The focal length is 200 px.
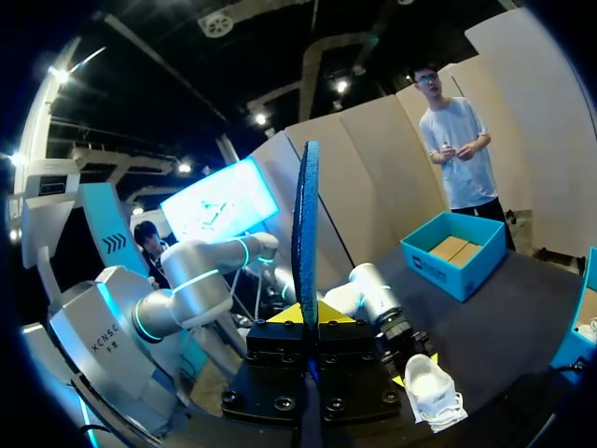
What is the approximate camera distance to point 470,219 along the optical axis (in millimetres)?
624

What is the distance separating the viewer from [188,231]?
5.140 feet

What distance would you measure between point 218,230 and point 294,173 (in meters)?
0.914

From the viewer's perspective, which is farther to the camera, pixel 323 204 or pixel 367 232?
pixel 367 232

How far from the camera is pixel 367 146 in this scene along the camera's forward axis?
79.01 inches

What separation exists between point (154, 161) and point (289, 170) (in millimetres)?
4185

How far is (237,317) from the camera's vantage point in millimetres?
2265

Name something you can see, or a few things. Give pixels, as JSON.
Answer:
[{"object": "shoe", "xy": [434, 386]}, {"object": "insole", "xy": [307, 225]}]

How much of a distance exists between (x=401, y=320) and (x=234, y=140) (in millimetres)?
5354

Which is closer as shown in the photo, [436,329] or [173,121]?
[436,329]

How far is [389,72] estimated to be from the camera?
341.3 centimetres

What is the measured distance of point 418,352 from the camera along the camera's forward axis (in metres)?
0.356

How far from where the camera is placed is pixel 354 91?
4.122m

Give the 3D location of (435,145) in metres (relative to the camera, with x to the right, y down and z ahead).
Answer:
(0.811, -0.557, 1.022)

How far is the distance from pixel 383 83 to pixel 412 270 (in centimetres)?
513.6

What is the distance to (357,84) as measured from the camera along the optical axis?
403.9cm

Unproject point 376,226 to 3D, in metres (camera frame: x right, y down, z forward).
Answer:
(0.718, -0.037, 2.111)

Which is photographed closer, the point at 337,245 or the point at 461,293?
the point at 461,293
